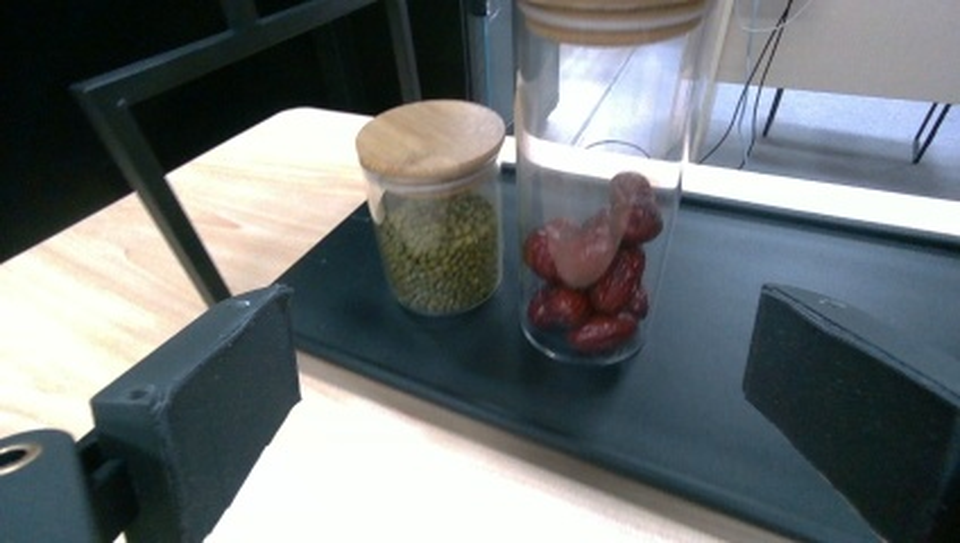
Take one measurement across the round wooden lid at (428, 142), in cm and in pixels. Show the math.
Actual size ≈ 6.5 cm
Opposite edges: (356, 142), (501, 142)
Apparent size = 501 - 356 = 145 px
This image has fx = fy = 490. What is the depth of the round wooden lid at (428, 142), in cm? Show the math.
Distance from the camera = focal length * actual size / apparent size = 490 * 6.5 / 145 = 22.0 cm
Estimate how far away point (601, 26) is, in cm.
14.0
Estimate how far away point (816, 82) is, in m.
1.230
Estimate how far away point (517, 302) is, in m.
0.259
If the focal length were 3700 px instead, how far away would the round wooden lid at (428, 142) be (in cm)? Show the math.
Distance from the camera = focal length * actual size / apparent size = 3700 * 6.5 / 145 = 165.9 cm
